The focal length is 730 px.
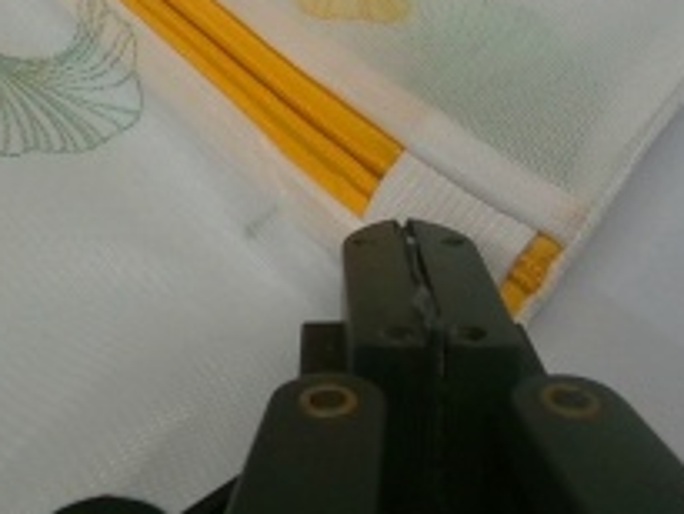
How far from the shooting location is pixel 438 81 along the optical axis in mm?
110

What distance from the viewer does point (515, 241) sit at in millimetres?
95

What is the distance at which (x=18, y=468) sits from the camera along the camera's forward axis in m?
0.10

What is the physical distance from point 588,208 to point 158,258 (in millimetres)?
62

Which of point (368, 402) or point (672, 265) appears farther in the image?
point (672, 265)

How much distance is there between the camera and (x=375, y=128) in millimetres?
107

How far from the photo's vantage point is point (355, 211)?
103 mm

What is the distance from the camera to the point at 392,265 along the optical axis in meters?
0.08

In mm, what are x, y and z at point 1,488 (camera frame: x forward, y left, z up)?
(98, 46, -31)

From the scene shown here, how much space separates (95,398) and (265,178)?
0.04m

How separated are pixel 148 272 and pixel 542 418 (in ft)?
0.22

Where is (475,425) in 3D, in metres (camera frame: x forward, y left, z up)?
(0.070, -0.013, -0.016)

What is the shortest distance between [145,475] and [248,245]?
35 mm

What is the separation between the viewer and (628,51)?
10.5cm

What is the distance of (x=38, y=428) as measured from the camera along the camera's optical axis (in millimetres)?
101

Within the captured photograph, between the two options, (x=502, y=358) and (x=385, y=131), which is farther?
(x=385, y=131)

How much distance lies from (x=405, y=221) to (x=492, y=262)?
1.3cm

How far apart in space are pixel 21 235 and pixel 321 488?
0.273 feet

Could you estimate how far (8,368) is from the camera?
106mm

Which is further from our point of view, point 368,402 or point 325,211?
point 325,211

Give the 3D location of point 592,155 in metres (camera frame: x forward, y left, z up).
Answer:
(0.098, -0.034, 0.014)
